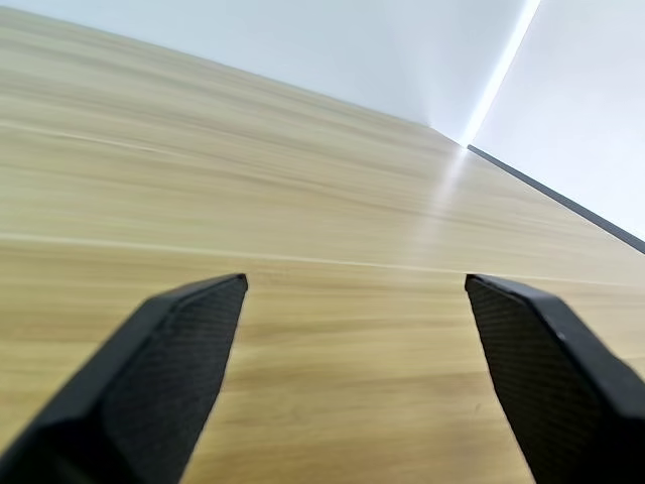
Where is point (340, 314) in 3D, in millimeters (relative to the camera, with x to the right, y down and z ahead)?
(7, 28, 155)

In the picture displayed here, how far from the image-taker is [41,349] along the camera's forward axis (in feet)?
0.340

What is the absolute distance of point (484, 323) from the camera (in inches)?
3.49

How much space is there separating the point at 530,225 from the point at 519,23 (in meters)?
0.538

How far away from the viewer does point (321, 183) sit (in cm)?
27.8

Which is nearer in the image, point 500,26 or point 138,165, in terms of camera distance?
point 138,165

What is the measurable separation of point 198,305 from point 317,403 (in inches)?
2.67

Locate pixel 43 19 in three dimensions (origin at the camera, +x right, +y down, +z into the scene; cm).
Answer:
(-43.5, -36.8, 45.3)

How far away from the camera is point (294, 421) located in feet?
0.353

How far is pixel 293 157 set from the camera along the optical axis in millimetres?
305

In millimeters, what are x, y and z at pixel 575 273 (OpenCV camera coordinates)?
(227, 14, 278)

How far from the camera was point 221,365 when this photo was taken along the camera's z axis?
0.084m

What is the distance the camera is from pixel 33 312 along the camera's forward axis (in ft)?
0.370

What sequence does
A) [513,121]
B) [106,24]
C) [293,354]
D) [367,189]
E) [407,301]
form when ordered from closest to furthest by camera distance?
[293,354] < [407,301] < [367,189] < [106,24] < [513,121]

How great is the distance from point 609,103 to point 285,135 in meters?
0.577

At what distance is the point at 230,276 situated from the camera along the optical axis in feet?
0.294

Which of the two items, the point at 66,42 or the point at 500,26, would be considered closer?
the point at 66,42

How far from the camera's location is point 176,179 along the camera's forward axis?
8.21 inches

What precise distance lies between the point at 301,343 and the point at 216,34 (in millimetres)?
590

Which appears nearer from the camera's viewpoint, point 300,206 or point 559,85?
point 300,206

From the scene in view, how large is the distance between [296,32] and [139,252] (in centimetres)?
55.2

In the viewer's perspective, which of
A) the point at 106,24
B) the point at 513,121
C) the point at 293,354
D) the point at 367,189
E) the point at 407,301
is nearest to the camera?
the point at 293,354

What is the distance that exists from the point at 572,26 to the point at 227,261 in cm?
78.4
